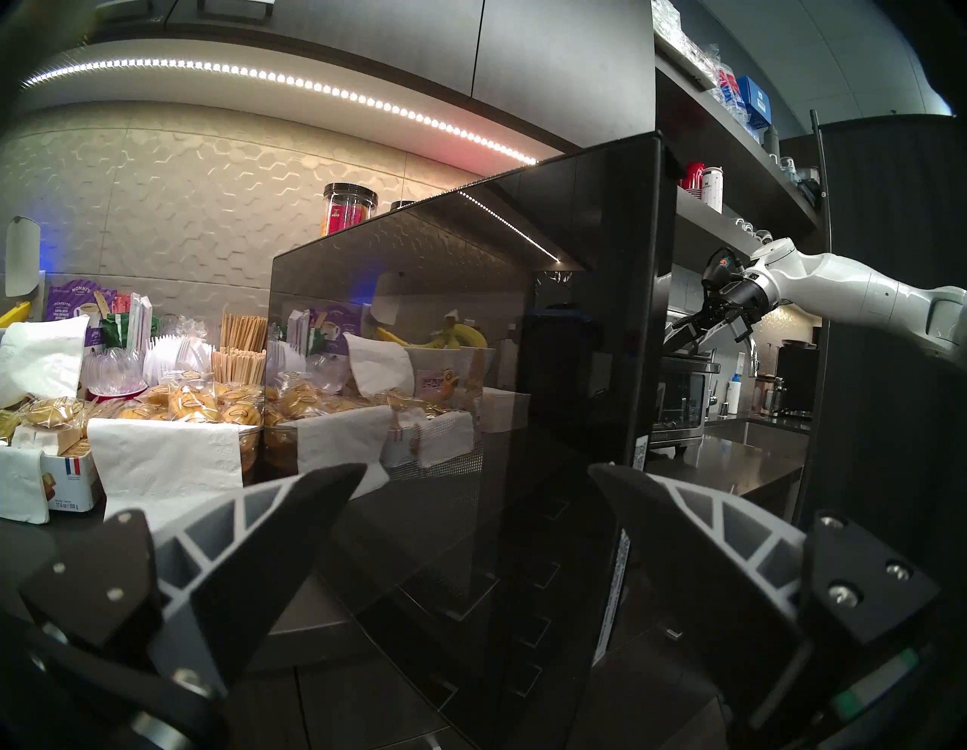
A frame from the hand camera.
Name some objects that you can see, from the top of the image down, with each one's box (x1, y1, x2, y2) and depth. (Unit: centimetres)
1. blue box: [737, 76, 771, 129]; 107.2 cm
2. white can: [701, 167, 724, 213]; 103.9 cm
3. glass jar: [320, 183, 378, 236]; 60.9 cm
4. white paper napkin: [88, 418, 243, 531]; 34.3 cm

